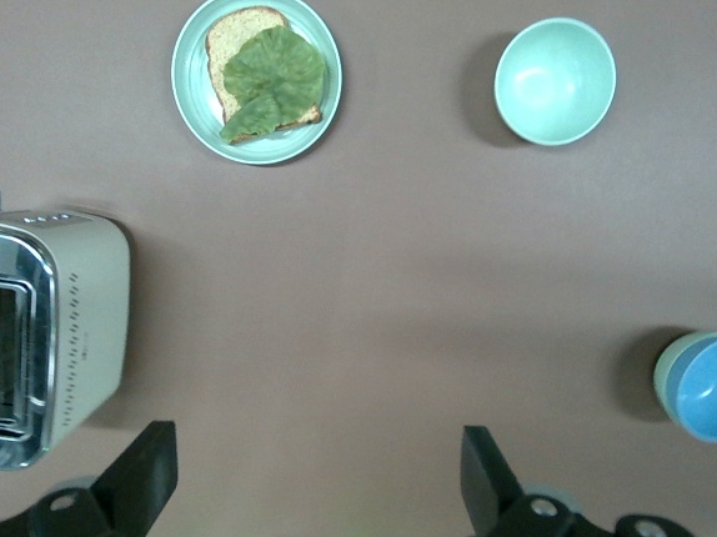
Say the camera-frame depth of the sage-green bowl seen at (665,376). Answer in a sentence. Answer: From where the picture was taken, the sage-green bowl seen at (665,376) is about 62 cm away.
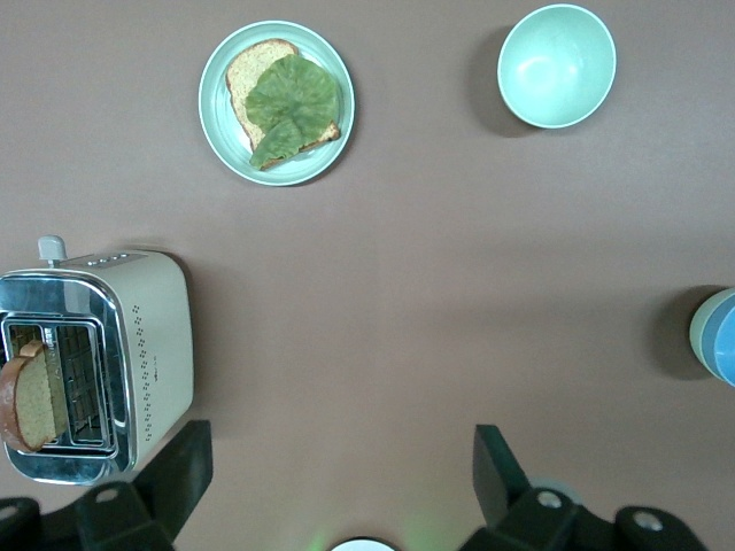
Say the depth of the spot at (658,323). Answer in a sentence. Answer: From where the picture was taken, the spot at (658,323) is about 62 cm away.
